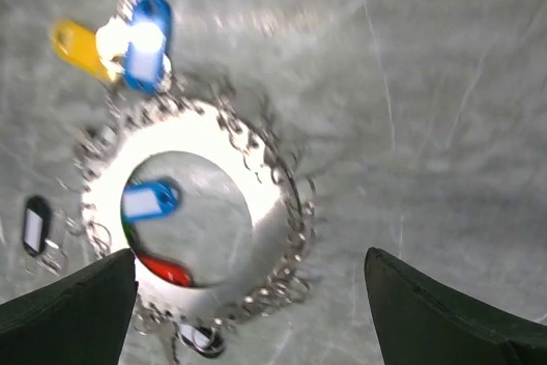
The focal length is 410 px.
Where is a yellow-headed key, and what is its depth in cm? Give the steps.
Pixel: (75, 46)
Edges: (76, 67), (94, 33)
Apparent size = sqrt((94 - 76)**2 + (67 - 33)**2) = 38 px
True size ~ 2.2 cm
Distance from the camera = focal length * true size / apparent size = 410 * 2.2 / 38 = 23.7 cm
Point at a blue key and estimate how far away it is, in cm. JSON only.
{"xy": [150, 25], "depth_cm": 21.1}
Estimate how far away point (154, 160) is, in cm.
23.8
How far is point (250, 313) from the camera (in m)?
0.249
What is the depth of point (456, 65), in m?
0.172
